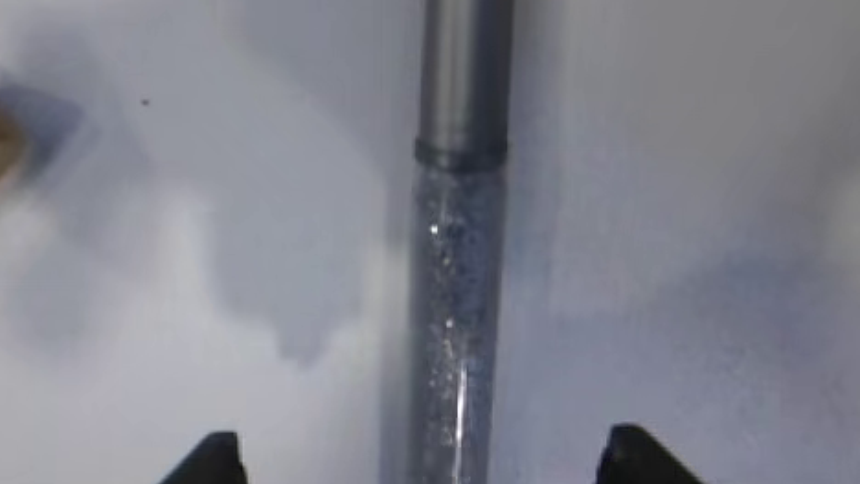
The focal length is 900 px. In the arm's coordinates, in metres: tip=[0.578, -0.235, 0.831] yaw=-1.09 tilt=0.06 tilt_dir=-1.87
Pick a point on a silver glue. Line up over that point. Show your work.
Silver glue: pixel (451, 394)
Going straight down, the gripper lands at: (409, 368)
Offset right in the picture ≈ 0.007 m
Offset up in the picture ≈ -0.005 m
Picture right, in the arm's axes = (cos(yaw), sin(yaw)) = (cos(-1.09), sin(-1.09)) = (0.462, -0.887)
Picture up, in the arm's axes = (-sin(yaw), cos(yaw)) = (0.887, 0.462)
Move = offset right × picture right + offset up × picture up = 0.007 × (0.462, -0.887) + (-0.005) × (0.887, 0.462) = (-0.001, -0.009) m
Goal = tip + move = (0.578, -0.235) + (-0.001, -0.009) = (0.577, -0.244) m
Distance to move = √((-0.001)² + (-0.009)²) = 0.009 m
Lined up already (within 0.02 m)? 0.009 < 0.02, so yes
